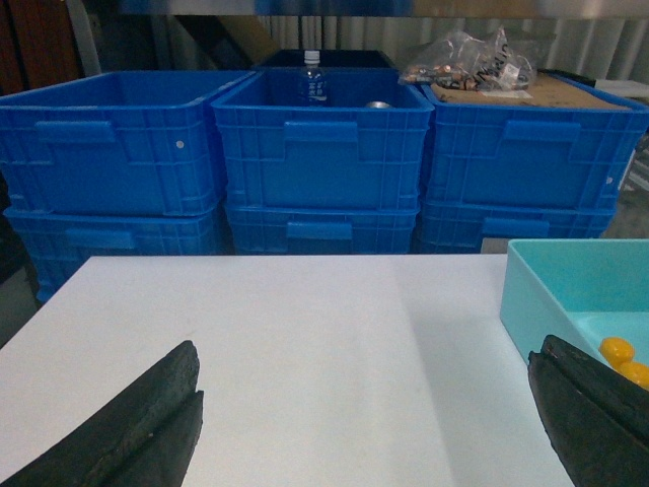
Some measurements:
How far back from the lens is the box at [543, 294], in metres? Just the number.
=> 0.381
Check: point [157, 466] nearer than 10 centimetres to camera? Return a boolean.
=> True
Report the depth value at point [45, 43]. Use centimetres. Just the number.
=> 81.0
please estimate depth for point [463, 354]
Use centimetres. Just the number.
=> 44.1
